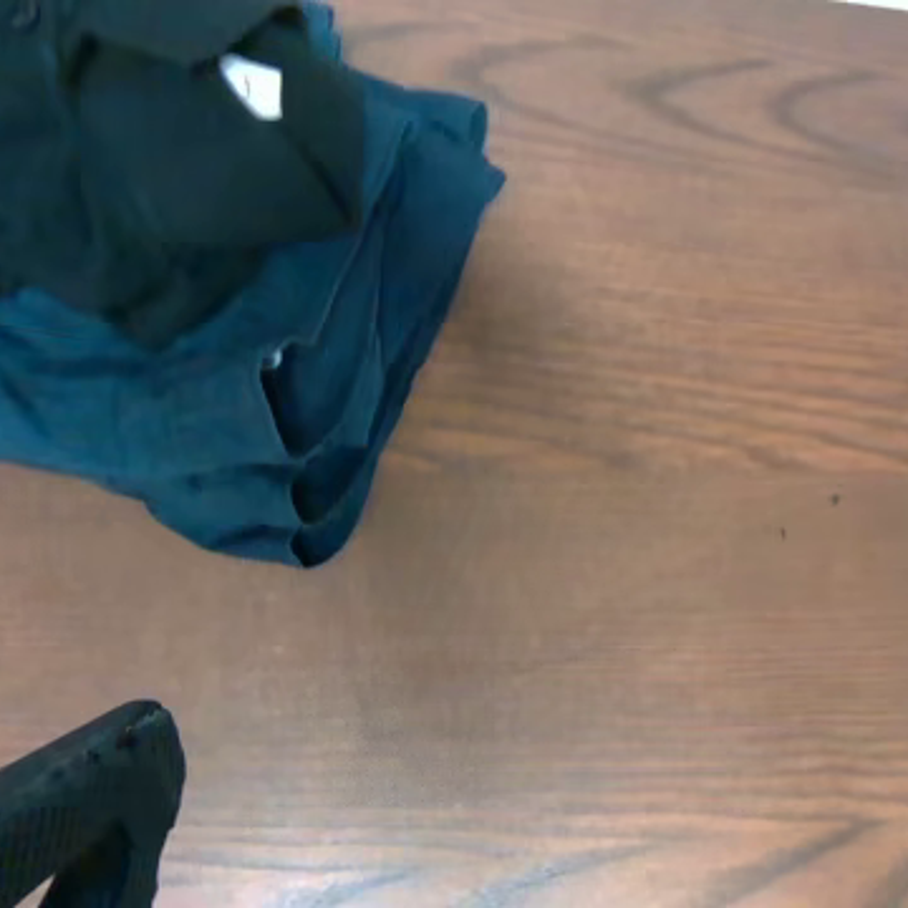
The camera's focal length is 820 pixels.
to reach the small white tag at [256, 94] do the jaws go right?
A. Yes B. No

B. No

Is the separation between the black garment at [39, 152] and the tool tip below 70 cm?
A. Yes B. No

A. Yes

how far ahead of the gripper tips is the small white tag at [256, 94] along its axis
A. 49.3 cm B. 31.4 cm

B. 31.4 cm

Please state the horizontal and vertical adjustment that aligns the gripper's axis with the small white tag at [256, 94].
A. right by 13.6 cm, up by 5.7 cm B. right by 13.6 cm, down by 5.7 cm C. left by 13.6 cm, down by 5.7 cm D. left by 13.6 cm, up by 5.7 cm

D. left by 13.6 cm, up by 5.7 cm

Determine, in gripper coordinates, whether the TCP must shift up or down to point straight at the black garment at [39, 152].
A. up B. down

A. up

